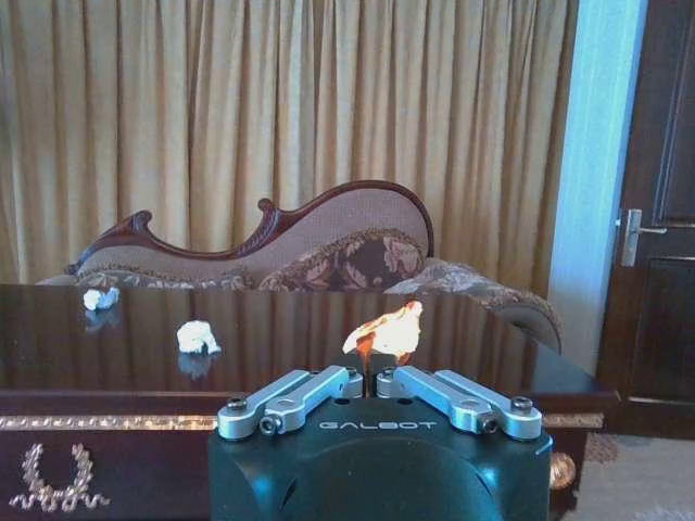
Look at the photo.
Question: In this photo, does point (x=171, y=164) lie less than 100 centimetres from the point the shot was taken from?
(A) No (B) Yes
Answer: A

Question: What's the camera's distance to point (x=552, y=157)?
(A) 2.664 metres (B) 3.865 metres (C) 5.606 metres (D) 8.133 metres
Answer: A

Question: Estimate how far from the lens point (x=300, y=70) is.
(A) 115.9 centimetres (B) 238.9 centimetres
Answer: B

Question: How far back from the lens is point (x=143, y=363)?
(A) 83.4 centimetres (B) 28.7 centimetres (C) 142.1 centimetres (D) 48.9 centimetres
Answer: D

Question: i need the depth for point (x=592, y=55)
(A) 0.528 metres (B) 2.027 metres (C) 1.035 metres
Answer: B

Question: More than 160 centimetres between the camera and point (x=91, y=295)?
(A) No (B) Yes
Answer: A

